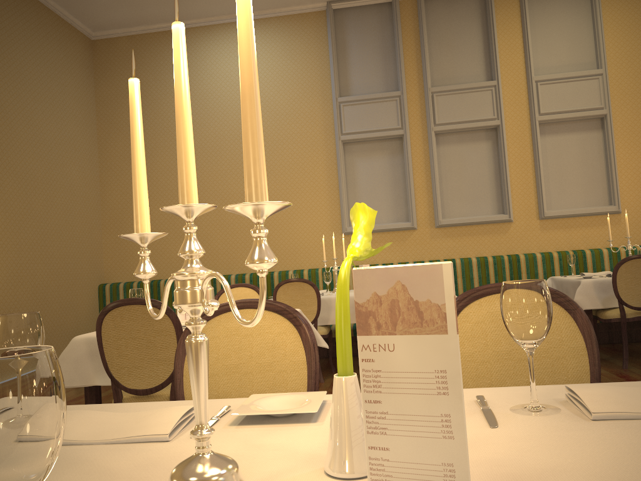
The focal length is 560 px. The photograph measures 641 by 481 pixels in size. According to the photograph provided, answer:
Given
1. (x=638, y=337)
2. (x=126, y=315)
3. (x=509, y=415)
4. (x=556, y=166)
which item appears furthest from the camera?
(x=556, y=166)

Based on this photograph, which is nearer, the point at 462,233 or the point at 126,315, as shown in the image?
the point at 126,315

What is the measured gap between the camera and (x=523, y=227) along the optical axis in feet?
22.6

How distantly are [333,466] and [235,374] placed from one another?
3.07 ft

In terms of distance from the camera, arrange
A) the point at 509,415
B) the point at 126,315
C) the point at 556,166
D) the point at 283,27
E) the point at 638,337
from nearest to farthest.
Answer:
the point at 509,415 < the point at 126,315 < the point at 638,337 < the point at 556,166 < the point at 283,27

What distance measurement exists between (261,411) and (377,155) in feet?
21.1

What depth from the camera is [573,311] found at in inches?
60.6

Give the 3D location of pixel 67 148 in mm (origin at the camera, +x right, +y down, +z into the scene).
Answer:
(-3154, -1153, 6932)

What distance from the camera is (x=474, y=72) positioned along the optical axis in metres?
7.11

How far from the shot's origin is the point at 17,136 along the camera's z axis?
236 inches

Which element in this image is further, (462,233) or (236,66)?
(236,66)

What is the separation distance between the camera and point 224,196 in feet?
24.3

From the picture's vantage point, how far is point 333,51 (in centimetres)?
722

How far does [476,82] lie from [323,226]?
269cm

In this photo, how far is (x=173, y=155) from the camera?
7.51 metres

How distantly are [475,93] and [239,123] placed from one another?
3.08 m

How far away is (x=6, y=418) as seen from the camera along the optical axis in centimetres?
40

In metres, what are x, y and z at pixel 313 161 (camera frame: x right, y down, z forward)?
(-0.09, -1.03, 7.26)

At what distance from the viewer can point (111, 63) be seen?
7677 mm

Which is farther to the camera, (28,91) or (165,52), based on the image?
(165,52)

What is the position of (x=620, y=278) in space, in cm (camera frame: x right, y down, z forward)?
(254, 32, 470)

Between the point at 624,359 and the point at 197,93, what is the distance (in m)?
5.90

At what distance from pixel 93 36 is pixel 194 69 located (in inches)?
60.2
